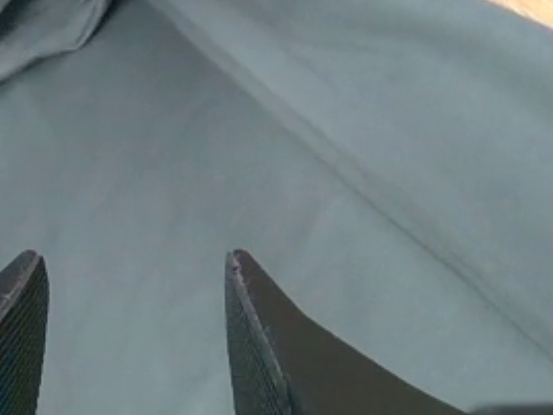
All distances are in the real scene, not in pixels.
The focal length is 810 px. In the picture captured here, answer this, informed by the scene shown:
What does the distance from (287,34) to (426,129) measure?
71 millimetres

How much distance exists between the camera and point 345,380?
0.090m

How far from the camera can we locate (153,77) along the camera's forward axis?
0.353m

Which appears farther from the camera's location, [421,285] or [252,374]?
[421,285]

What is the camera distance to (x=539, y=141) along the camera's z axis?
280mm

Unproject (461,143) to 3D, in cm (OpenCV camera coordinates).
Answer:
(6.3, -2.2, 29.0)

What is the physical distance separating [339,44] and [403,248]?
84mm

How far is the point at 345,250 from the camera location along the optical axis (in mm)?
300

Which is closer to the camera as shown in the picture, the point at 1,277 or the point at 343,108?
the point at 1,277

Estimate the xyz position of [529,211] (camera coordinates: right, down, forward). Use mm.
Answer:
(81, 1, 276)

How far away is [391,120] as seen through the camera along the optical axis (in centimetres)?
30.2

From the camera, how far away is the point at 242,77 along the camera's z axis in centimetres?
33.3

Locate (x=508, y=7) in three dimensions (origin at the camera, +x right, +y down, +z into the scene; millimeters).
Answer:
(81, -71, 295)

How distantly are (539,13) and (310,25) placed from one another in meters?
0.084

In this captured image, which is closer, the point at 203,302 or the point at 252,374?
the point at 252,374

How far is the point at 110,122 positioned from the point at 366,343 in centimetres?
15.1

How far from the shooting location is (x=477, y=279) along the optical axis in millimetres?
279

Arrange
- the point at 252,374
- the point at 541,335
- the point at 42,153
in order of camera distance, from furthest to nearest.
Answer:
the point at 42,153 > the point at 541,335 > the point at 252,374

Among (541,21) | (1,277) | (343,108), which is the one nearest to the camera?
(1,277)

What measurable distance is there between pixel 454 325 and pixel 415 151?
0.062 m

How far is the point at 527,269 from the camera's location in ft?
0.895

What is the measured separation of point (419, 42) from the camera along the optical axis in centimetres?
30.4
